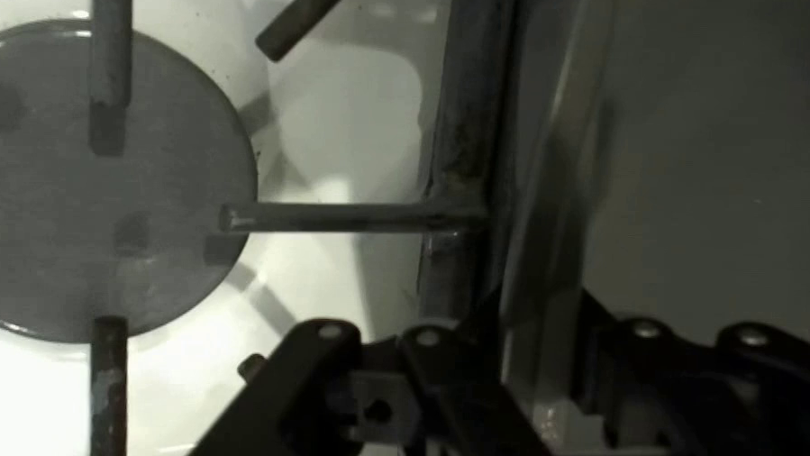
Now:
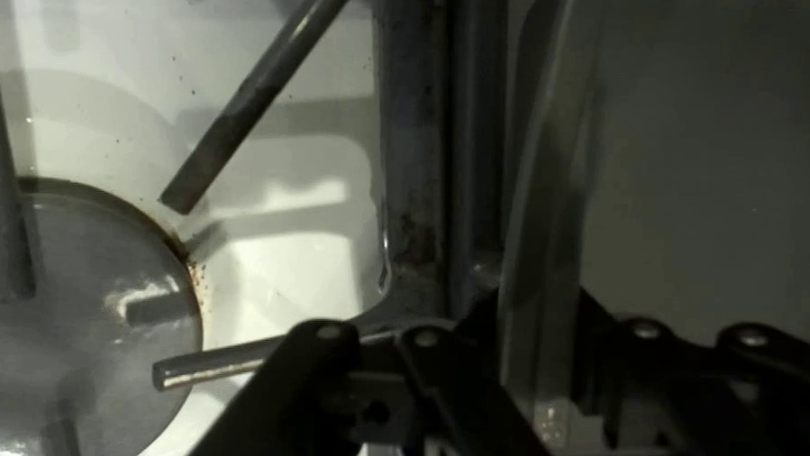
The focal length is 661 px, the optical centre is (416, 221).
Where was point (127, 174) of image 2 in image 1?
[203, 46]
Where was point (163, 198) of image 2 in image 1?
[259, 41]
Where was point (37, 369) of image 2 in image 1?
[100, 205]
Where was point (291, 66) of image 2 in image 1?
out of view
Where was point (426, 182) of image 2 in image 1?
[484, 97]
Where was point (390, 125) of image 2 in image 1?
[457, 37]
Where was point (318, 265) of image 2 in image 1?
[360, 179]
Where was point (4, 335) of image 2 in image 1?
[77, 162]
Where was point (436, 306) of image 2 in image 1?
[476, 221]
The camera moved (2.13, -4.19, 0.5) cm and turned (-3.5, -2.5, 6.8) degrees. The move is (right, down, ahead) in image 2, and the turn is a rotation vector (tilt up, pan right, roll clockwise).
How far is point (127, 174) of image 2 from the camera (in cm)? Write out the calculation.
Same point in image 1: (203, 46)
Lens distortion: small
Without the rotation = (203, 46) rotated by (3.5, 2.5, -6.8) degrees = (209, 30)
Disparity in y = 30 - 174 = -144 px
Pixels from centre = 30 - 221 = -191 px
Depth = (focal length * move down - pixels from centre * move ahead) / disparity = (661 * (-4.19) - (-191) * 0.5) / (-144) = (-2769.59 - (-95.5)) / (-144) = -2674.09 / (-144) = 18.6 cm
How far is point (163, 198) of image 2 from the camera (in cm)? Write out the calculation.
Same point in image 1: (259, 41)
Lens distortion: small
Without the rotation = (259, 41) rotated by (3.5, 2.5, -6.8) degrees = (264, 17)
Disparity in y = 17 - 198 = -181 px
Pixels from centre = 17 - 221 = -204 px
Depth = (focal length * move down - pixels from centre * move ahead) / disparity = (661 * (-4.19) - (-204) * 0.5) / (-181) = (-2769.59 - (-102)) / (-181) = -2667.59 / (-181) = 14.7 cm
